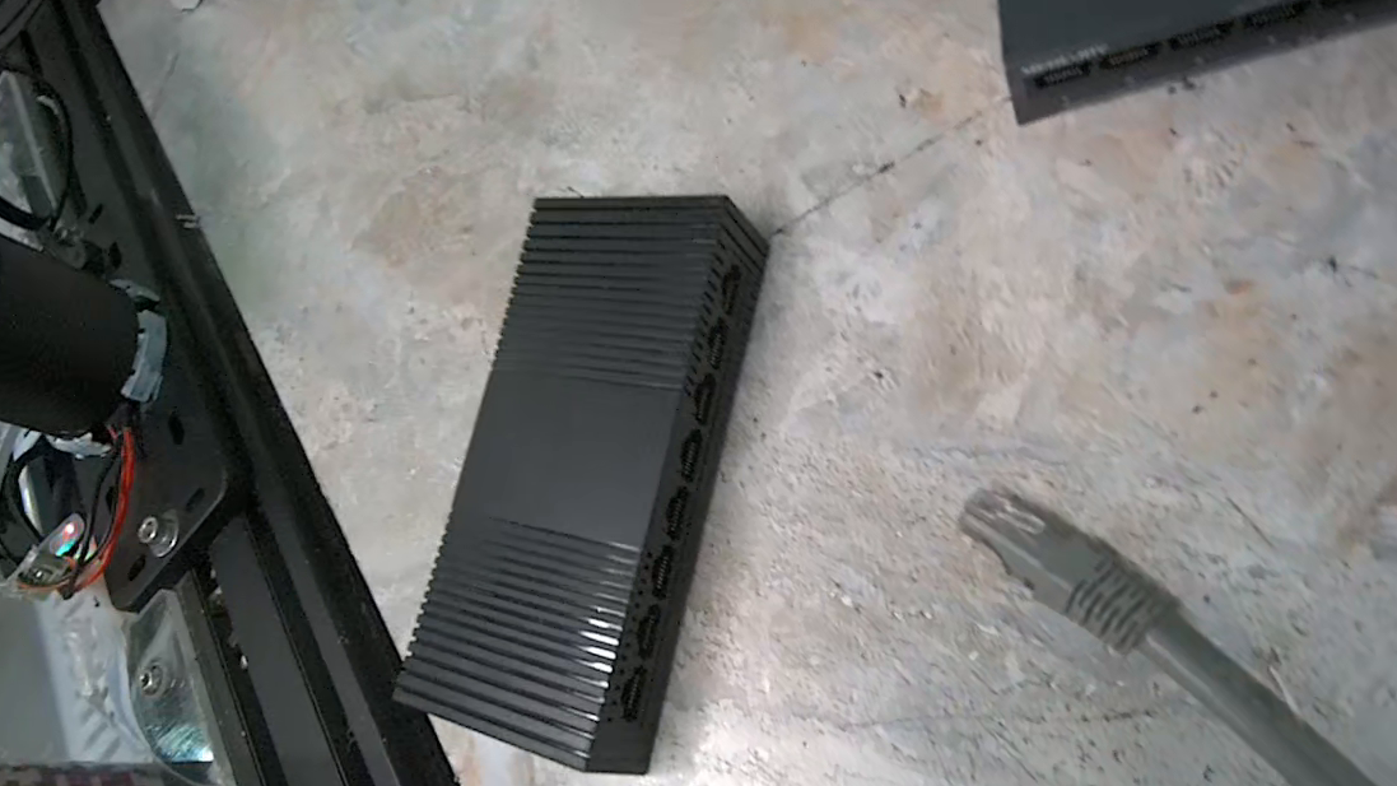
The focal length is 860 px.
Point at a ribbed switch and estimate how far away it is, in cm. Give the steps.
Position in the image: (583, 484)
Opposite edges: (518, 746), (655, 197)
Apparent span = sqrt((655 - 518)^2 + (746 - 197)^2) = 566 px
True span ≈ 13.9 cm
Distance = focal length * true span / apparent span = 860 * 13.9 / 566 = 21.1 cm
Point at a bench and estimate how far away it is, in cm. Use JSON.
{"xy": [1046, 325], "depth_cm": 20.6}
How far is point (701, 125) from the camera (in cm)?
26.8
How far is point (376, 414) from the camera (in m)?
0.300
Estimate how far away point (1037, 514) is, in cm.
19.5
